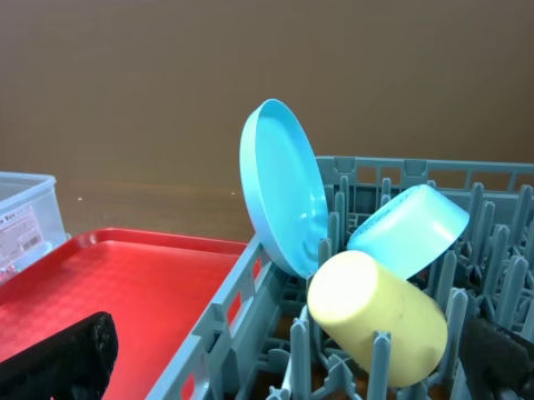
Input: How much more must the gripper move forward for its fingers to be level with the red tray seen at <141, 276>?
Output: Approx. 289mm.
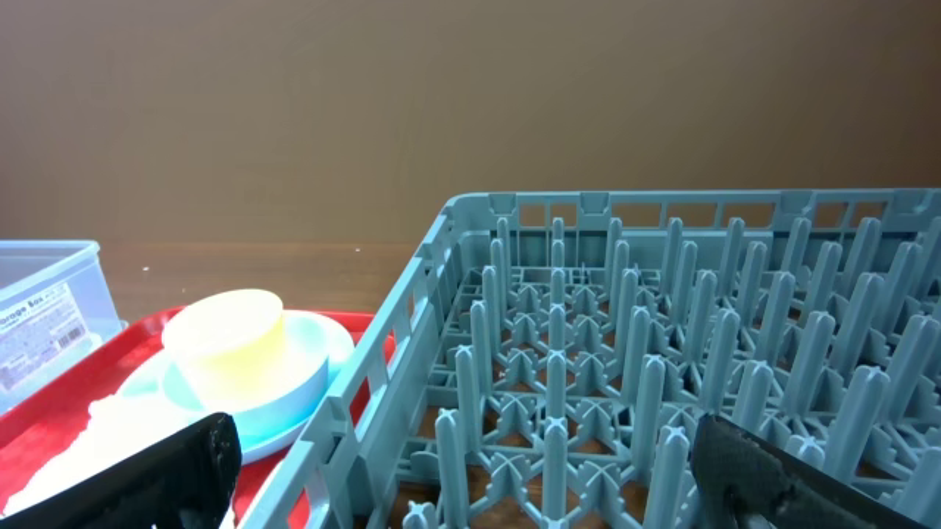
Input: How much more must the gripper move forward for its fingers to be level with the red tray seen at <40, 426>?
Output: Approx. 213mm.
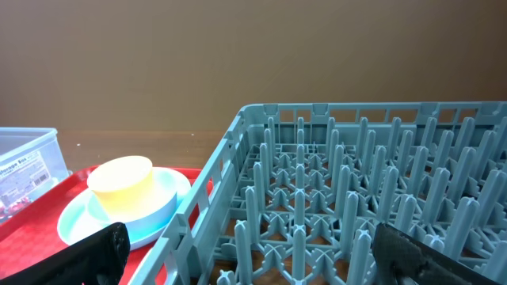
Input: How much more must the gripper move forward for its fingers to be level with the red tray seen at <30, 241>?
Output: Approx. 190mm.
